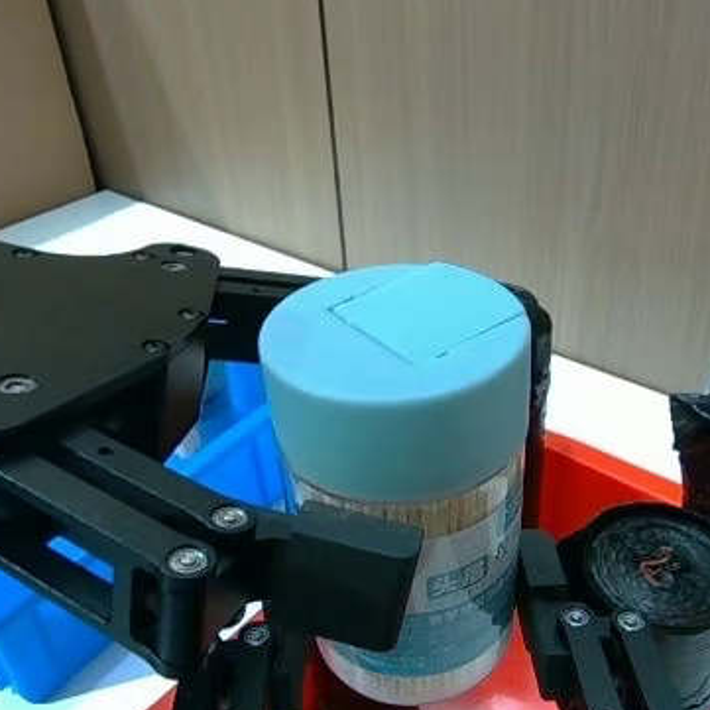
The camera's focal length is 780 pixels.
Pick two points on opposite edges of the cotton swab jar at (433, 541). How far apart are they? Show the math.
True size ≈ 8.0 cm
Endpoints: (380, 267), (462, 690)
Apparent size = √((462 − 380)² + (690 − 267)²) = 431 px
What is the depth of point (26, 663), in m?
0.345
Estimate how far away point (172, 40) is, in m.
0.726
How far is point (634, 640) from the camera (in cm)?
13.2
